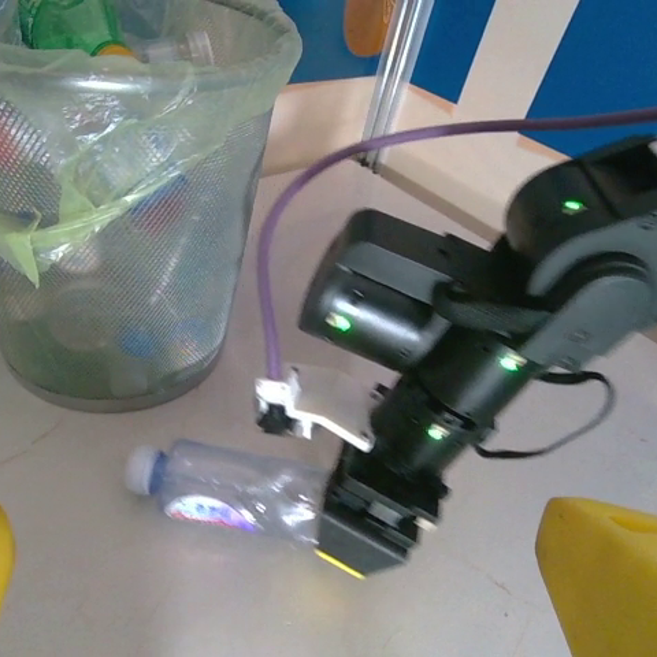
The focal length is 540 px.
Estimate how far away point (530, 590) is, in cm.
38.9
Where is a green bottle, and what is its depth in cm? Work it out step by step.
Pixel: (86, 26)
Edge pixels: (22, 28), (119, 28)
Size in pixels = 119 - 22 = 97 px
Physical size ≈ 6.3 cm
Distance = focal length × physical size / size in pixels = 540 × 6.3 / 97 = 35.1 cm
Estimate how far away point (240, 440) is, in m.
0.454
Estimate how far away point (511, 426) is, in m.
0.509
